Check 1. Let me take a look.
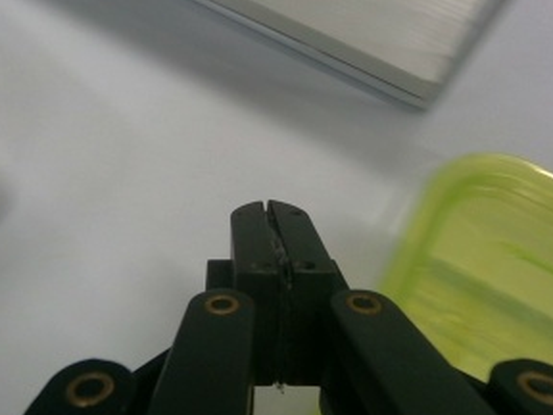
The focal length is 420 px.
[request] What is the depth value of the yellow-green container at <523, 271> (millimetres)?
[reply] 166 millimetres
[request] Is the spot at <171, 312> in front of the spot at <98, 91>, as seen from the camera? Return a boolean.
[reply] true
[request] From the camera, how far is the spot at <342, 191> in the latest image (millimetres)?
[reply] 172 millimetres
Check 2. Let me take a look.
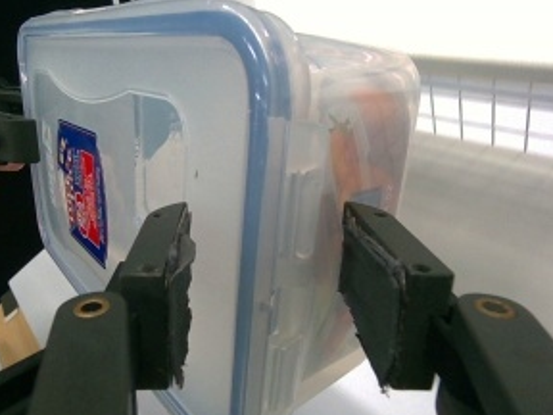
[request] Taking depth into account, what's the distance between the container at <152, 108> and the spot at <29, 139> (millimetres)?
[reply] 132 millimetres
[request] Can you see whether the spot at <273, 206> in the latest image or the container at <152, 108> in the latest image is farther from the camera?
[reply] the container at <152, 108> in the latest image
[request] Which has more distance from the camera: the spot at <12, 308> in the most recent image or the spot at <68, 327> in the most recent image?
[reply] the spot at <12, 308> in the most recent image
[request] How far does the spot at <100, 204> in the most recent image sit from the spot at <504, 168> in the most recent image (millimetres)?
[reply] 310 millimetres
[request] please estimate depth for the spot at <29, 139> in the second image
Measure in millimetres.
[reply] 216 millimetres
